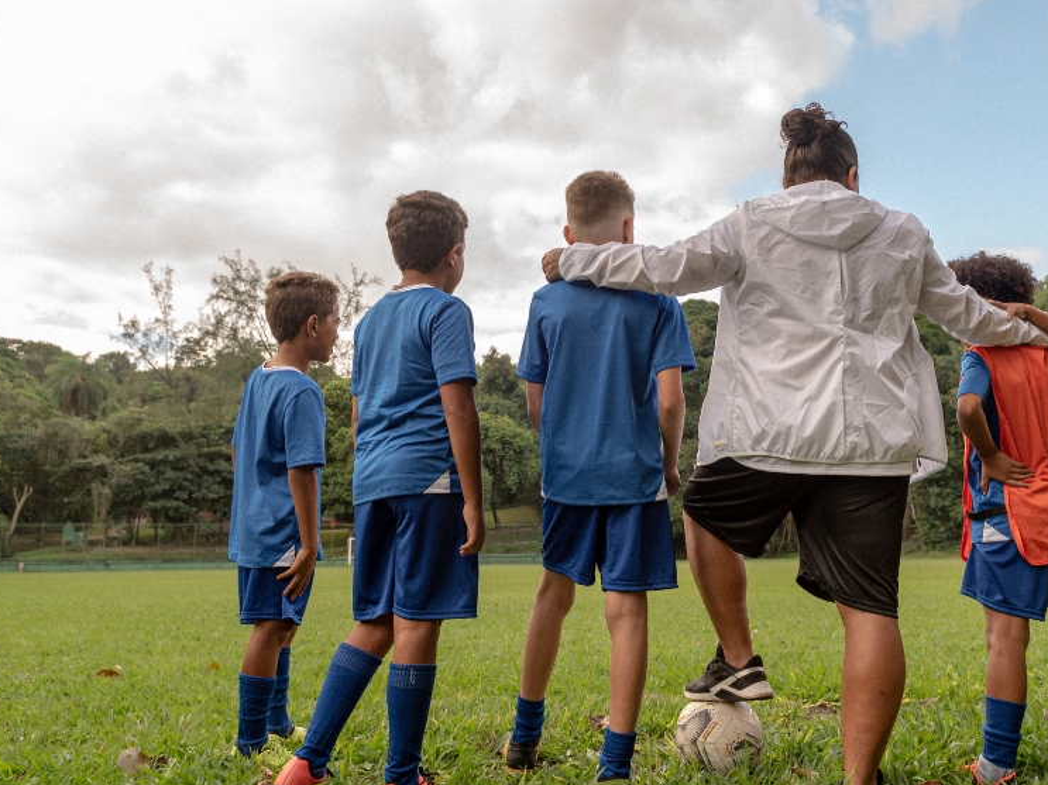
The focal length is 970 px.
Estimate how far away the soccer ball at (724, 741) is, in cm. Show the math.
Endpoints: (674, 737), (763, 737)
Physical span ≈ 31.6 cm
Span in the image = 763 − 674 = 89 px
Depth = focal length × physical span / span in the image = 970 × 31.6 / 89 = 344.4 cm
